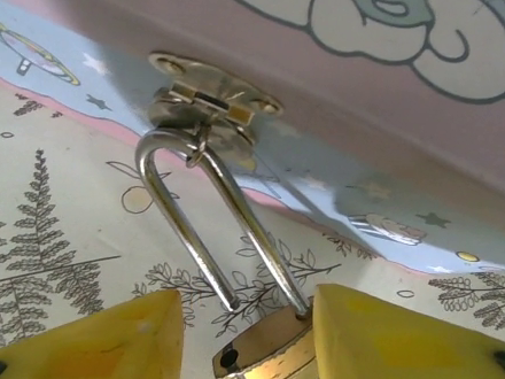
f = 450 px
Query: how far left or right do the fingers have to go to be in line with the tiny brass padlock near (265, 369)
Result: 0.4 cm right, approximately.
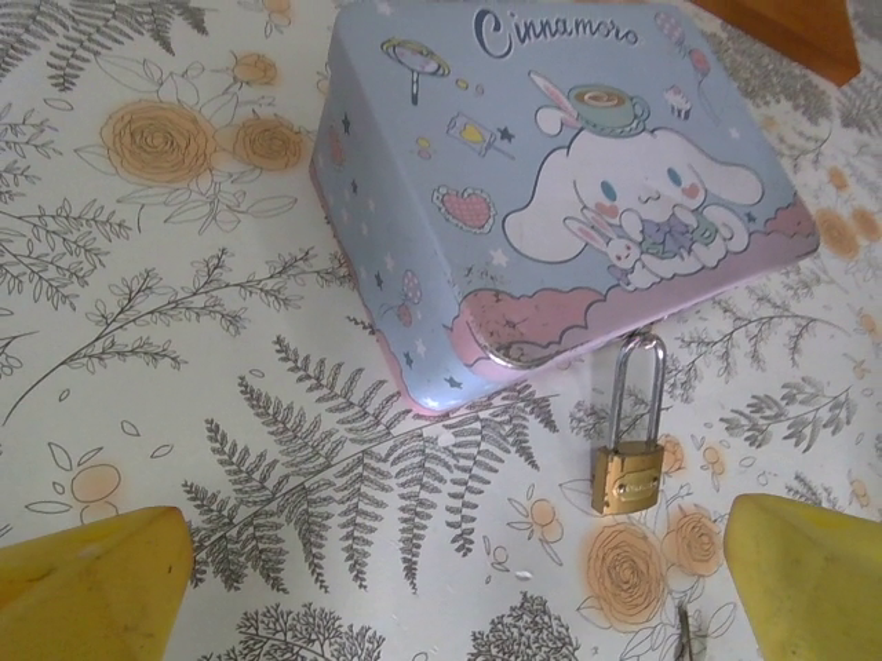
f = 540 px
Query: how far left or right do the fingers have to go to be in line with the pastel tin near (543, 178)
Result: 2.9 cm right, approximately.
